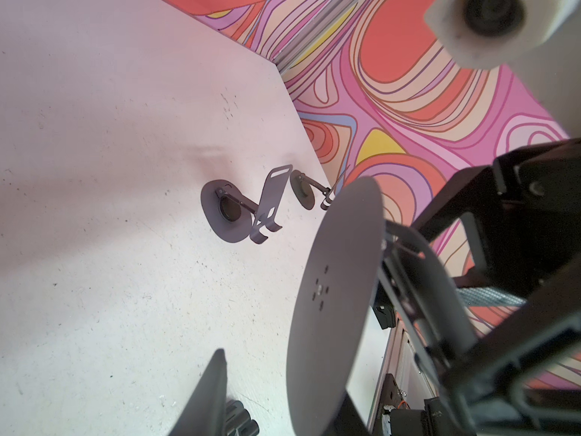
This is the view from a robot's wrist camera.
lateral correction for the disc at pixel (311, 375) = right
